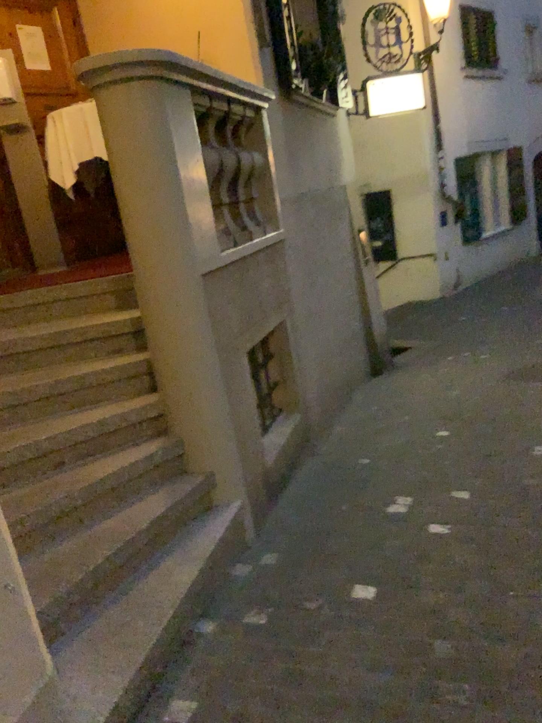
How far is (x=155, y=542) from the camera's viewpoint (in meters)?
2.57

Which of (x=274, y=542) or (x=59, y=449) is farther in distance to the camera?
(x=274, y=542)

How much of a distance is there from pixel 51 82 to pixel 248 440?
323 centimetres

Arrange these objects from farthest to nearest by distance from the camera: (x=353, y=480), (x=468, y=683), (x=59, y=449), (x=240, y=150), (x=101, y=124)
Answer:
(x=353, y=480) > (x=240, y=150) > (x=59, y=449) > (x=101, y=124) > (x=468, y=683)

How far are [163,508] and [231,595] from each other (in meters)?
0.47

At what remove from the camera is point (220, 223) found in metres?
3.01

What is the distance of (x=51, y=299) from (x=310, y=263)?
2.06m

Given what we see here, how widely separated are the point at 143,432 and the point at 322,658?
1.29 metres

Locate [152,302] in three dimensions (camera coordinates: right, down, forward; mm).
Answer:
(-518, -227, 2666)

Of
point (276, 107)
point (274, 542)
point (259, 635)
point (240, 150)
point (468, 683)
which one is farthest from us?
point (276, 107)

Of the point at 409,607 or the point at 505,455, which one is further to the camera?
the point at 505,455

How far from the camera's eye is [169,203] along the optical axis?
251 centimetres

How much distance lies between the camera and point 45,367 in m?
2.93

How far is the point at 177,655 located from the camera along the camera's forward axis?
2201mm

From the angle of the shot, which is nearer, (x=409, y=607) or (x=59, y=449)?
(x=409, y=607)

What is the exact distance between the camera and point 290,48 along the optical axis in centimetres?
420

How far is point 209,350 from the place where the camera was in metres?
2.73

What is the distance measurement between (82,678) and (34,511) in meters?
0.72

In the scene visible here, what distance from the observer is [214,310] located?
281cm

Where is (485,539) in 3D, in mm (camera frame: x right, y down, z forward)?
(1006, 866, 2811)

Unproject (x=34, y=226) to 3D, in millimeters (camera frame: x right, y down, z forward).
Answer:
(-1673, -905, 4277)

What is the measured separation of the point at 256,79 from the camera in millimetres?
3928

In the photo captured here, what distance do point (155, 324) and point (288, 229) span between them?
5.60ft
